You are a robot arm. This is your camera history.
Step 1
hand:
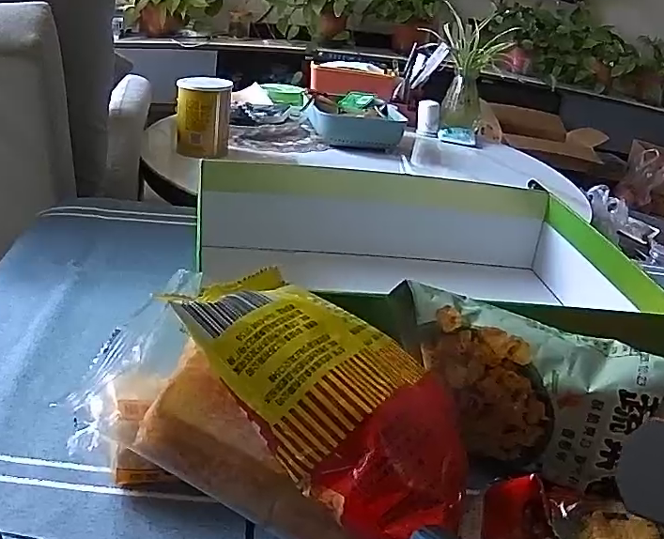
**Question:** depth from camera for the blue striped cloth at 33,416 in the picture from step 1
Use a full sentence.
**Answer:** The depth of the blue striped cloth at 33,416 in the picture from step 1 is 313 millimeters.

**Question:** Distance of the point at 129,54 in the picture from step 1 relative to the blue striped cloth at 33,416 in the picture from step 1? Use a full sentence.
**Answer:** The direct distance between the blue striped cloth at 33,416 in the picture from step 1 and the point at 129,54 in the picture from step 1 works out to 2269 millimeters.

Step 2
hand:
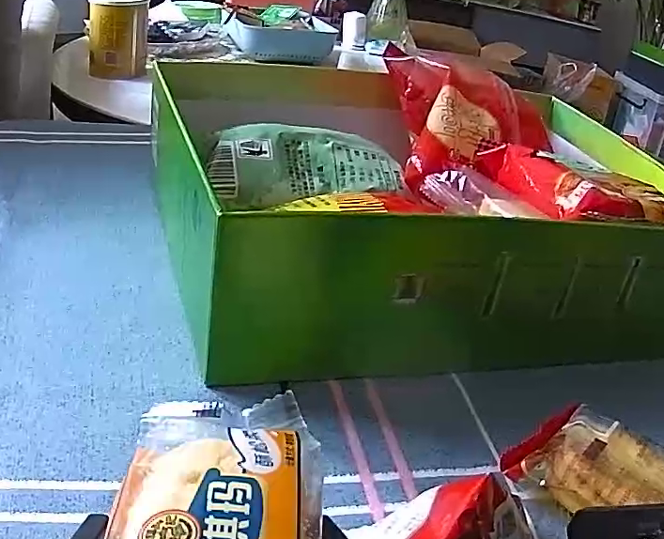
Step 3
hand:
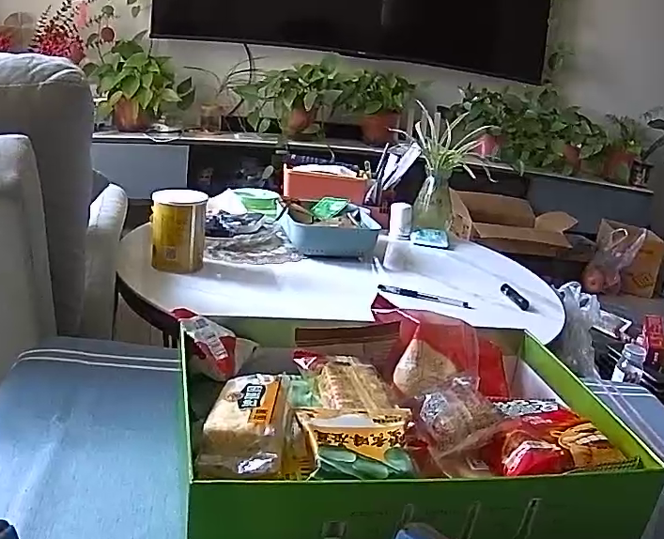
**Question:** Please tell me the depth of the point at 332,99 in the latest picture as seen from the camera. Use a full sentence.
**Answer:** Relative to the camera, the point at 332,99 in the latest picture sits at a depth of 2604 millimeters.

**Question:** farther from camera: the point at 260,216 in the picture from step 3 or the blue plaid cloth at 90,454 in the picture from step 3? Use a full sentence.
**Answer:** Of the point at 260,216 in the picture from step 3 and the blue plaid cloth at 90,454 in the picture from step 3, the more distant from the viewpoint is the point at 260,216 in the picture from step 3.

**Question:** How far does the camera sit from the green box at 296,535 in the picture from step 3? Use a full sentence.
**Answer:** Judging by eye, the green box at 296,535 in the picture from step 3 is 324 millimeters from the camera.

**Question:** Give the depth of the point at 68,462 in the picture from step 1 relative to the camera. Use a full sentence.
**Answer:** Measured from the camera, the point at 68,462 in the picture from step 1 is 288 millimeters away.

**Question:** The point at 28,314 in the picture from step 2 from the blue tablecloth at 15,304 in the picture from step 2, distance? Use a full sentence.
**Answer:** In the real scene, the point at 28,314 in the picture from step 2 and the blue tablecloth at 15,304 in the picture from step 2 are separated by 9 millimeters, point to point.

